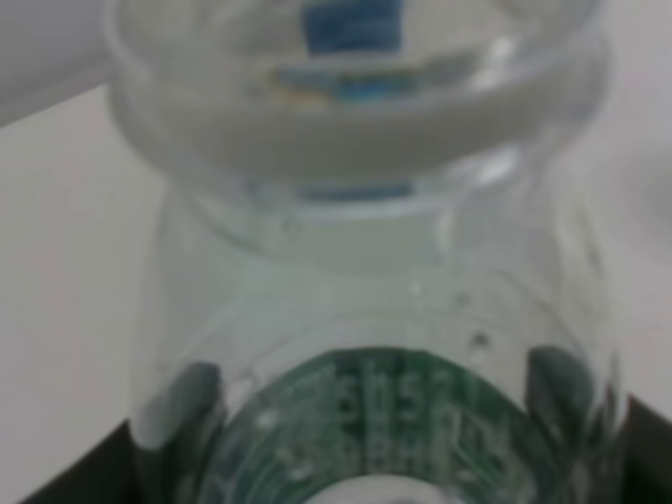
Query: Tell me whether point 629,330 is closer to the camera than point 118,170. True or false?
Result: True
Query: Am I right that point 657,202 is closer to the camera than point 21,18, or not? True or false?
Result: True
Query: Is point 44,382 less than 0.085 m out from the lens? True or false?
Result: False
Query: Is distance camera to point 651,164 smaller than 0.49 m? True or false?
Result: True
Query: What distance separates point 629,128 from the camera? Reply in plain English.
Result: It's about 0.260 m away.
Query: Estimate how far point 118,170 lies from point 657,202 in the physical scene. Reply in plain English.
Result: Best guess: 0.196 m.
